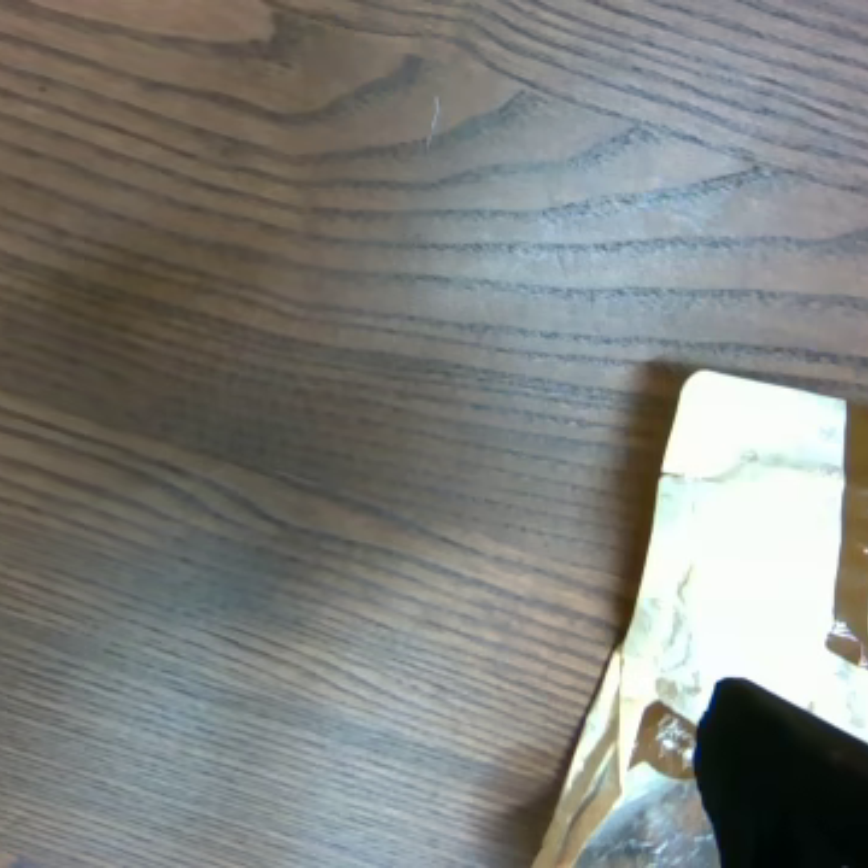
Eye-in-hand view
Is the packet located at (864, 579) found on the right side of the jaws from the camera's view? Answer: Yes.
How far should the end effector advance along its axis to be level with the packet located at (864, 579) (cm)? Answer: 8.5 cm.
